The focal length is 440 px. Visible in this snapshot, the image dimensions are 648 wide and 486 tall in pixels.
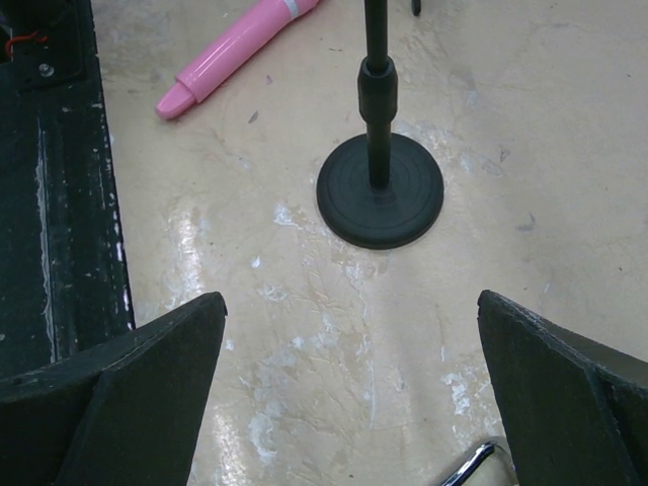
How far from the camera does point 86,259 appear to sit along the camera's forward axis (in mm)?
391

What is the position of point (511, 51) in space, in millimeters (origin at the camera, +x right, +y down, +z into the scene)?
(189, -193, 430)

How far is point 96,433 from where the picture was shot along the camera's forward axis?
7.9 cm

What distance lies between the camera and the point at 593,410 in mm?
73

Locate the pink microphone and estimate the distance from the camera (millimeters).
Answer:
(235, 51), 434 millimeters

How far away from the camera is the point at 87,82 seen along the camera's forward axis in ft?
1.55

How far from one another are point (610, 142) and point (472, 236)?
0.16 m

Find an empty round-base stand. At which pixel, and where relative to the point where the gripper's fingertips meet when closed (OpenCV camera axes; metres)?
[380,187], offset (0.040, -0.075, 0.222)

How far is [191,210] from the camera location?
1.320 feet

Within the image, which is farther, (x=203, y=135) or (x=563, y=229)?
(x=203, y=135)

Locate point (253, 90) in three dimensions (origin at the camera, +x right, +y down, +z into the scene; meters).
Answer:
(-0.070, -0.152, 0.446)

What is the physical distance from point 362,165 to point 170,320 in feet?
0.94

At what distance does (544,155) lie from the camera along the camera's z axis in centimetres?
38.2

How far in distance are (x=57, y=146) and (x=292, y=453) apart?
362mm

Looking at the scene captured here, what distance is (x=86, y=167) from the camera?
1.412 feet

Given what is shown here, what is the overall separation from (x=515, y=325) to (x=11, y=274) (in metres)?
0.42

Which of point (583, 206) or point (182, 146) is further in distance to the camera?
point (182, 146)

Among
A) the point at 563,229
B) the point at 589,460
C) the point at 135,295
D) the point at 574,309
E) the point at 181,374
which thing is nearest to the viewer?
the point at 589,460

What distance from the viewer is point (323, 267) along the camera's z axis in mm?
367
